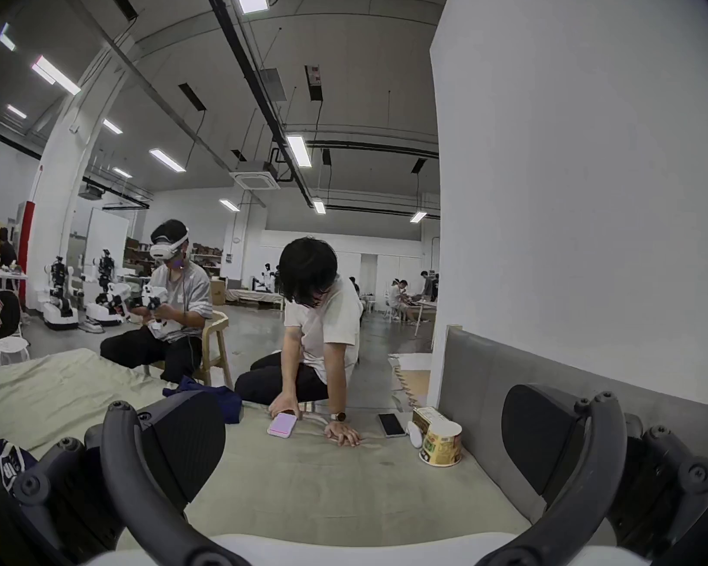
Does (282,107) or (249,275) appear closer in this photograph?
(282,107)

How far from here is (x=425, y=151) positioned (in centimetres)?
436.7

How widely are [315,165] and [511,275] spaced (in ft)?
29.284

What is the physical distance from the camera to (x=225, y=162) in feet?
25.901

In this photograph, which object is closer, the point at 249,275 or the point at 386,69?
the point at 386,69

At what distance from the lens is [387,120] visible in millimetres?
5457

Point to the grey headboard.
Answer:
(576,391)

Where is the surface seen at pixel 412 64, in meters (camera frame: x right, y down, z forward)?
(1.118, -4.287, 3.480)

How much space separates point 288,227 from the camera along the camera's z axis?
921.2cm

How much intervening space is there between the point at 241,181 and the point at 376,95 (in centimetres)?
383.1

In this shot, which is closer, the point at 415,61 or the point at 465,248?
the point at 465,248

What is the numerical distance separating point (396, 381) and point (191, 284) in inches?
82.73

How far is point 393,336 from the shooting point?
5224 mm

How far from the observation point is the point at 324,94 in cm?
462.3

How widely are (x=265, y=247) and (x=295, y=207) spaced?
1961 millimetres

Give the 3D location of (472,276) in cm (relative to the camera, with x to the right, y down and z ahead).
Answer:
(50.7, -2.4, 97.7)

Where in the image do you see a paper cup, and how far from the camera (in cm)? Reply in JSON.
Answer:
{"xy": [440, 441], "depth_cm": 58.7}

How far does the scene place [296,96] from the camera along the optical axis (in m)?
4.695

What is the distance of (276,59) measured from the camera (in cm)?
343.1
